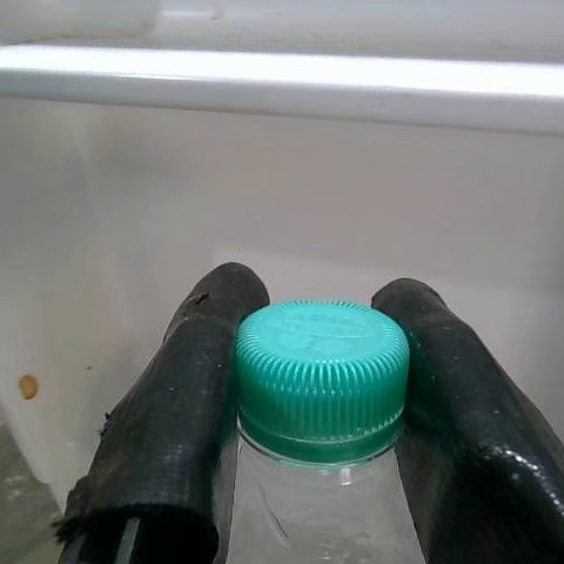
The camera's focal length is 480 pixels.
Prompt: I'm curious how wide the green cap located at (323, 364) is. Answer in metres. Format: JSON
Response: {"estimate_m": 0.025}

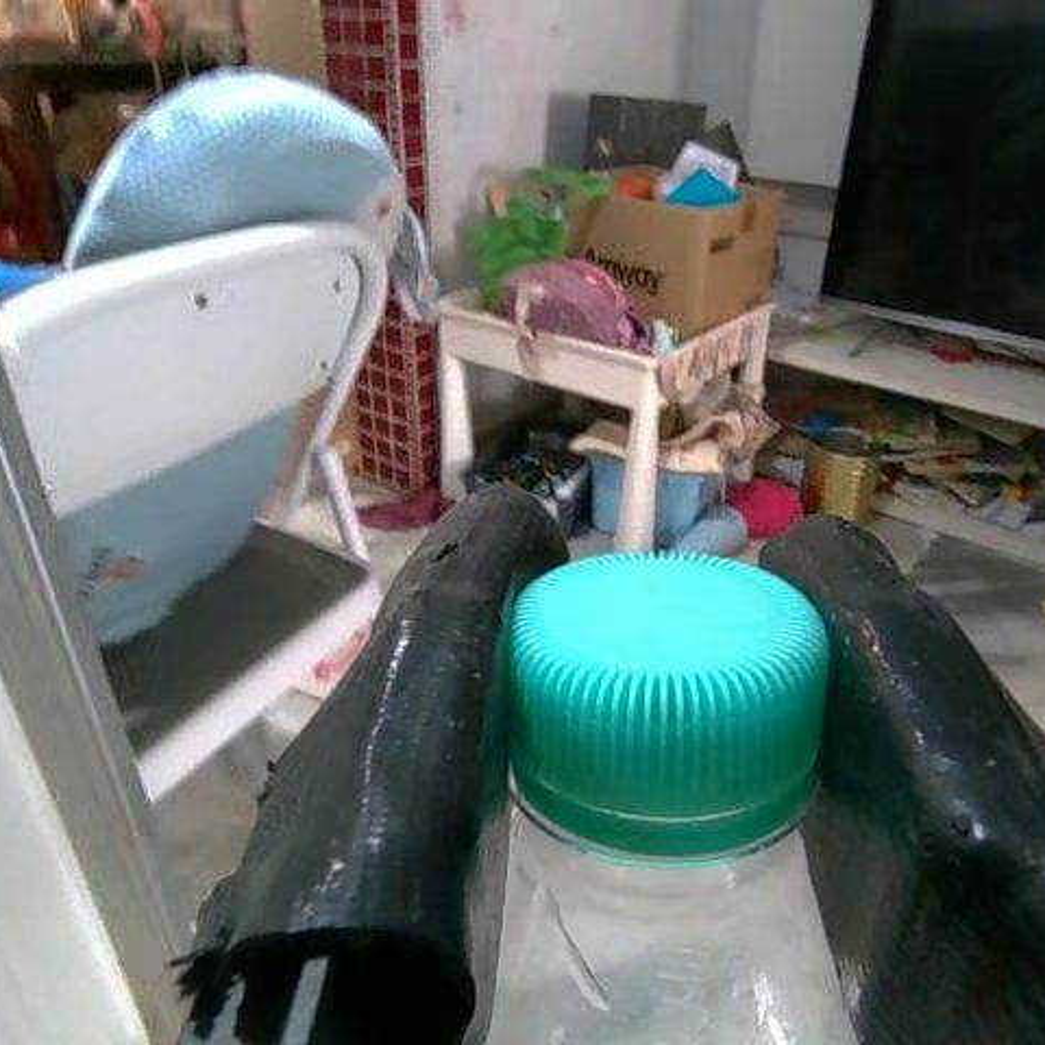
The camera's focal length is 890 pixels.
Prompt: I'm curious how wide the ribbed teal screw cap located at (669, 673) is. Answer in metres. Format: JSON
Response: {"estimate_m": 0.025}

